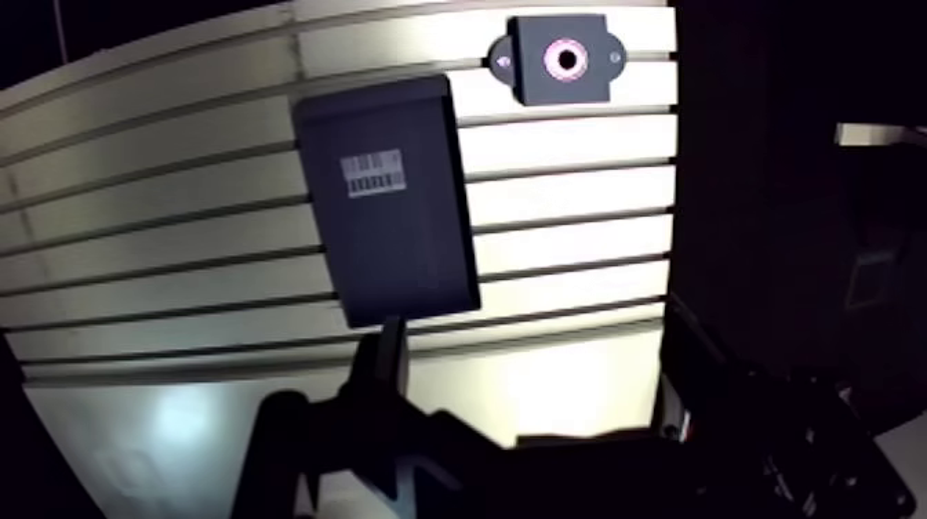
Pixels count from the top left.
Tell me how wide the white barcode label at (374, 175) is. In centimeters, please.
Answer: ~4.8 cm
